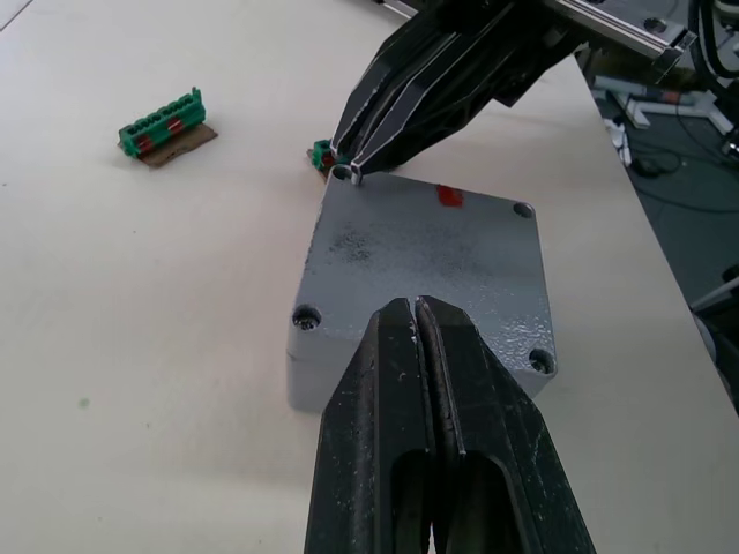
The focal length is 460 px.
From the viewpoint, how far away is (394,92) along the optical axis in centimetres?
14.2

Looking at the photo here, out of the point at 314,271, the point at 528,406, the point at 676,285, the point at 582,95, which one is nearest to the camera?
the point at 528,406

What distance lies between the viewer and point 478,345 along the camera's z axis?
0.072 m

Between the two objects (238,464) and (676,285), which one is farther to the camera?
(676,285)

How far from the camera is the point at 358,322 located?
0.387ft

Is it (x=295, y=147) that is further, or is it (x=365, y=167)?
(x=295, y=147)

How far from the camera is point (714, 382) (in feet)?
0.620

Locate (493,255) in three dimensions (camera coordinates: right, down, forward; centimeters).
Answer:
(3.8, -0.7, 14.3)

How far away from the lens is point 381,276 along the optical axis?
130mm

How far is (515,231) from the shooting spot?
0.150 metres

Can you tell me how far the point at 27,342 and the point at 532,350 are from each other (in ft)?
0.533

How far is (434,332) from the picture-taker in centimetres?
7.6

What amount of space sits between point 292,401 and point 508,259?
3.21 inches

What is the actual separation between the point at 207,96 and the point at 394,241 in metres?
0.173

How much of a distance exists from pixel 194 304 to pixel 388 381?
12.5 cm

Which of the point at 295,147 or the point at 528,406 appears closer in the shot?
the point at 528,406

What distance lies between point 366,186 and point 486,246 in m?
0.043

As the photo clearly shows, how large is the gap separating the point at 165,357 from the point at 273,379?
38mm

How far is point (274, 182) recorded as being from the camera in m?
0.216

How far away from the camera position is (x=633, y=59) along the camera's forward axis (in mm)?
131

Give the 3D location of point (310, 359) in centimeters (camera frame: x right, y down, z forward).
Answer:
(-1.7, 2.2, 12.4)

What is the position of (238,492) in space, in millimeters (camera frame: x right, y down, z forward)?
(-40, 64, 134)

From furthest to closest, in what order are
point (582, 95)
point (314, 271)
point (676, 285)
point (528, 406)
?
point (582, 95), point (676, 285), point (314, 271), point (528, 406)
